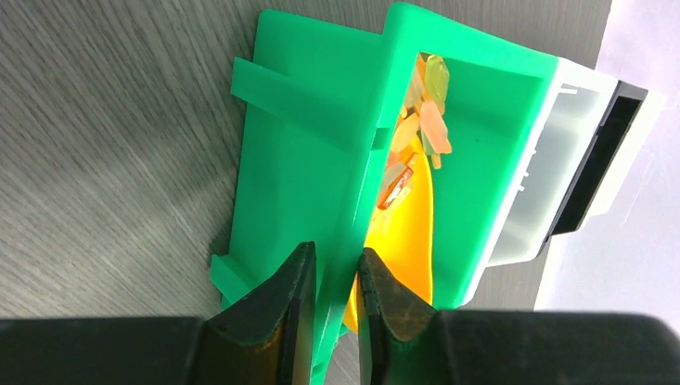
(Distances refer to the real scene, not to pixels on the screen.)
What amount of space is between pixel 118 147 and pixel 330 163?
7.7 centimetres

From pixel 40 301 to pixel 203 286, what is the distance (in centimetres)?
6.7

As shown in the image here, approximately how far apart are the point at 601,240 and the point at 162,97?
0.73 m

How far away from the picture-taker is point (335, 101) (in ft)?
0.39

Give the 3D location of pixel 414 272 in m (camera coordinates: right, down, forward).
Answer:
(0.040, 0.043, 0.217)

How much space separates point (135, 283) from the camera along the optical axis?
0.17 meters

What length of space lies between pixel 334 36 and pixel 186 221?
10.1 cm

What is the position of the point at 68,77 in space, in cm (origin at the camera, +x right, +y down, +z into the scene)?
(-8.4, -3.5, 12.3)

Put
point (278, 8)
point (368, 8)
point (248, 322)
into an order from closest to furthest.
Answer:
point (248, 322)
point (278, 8)
point (368, 8)

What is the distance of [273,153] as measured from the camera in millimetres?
155

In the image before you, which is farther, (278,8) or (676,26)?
(676,26)

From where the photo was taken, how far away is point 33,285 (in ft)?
0.46

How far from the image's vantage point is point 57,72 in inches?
4.74

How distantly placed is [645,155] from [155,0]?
604mm

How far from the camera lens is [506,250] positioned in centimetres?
32.2

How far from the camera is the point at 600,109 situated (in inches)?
10.52

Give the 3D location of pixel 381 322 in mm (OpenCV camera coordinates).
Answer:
(8, 25, 76)

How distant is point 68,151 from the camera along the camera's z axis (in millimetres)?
131

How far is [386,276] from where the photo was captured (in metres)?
0.11

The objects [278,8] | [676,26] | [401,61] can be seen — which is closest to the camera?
[401,61]

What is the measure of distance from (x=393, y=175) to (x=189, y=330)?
18.0 cm

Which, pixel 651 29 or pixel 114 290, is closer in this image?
pixel 114 290

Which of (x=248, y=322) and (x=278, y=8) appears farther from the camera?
(x=278, y=8)
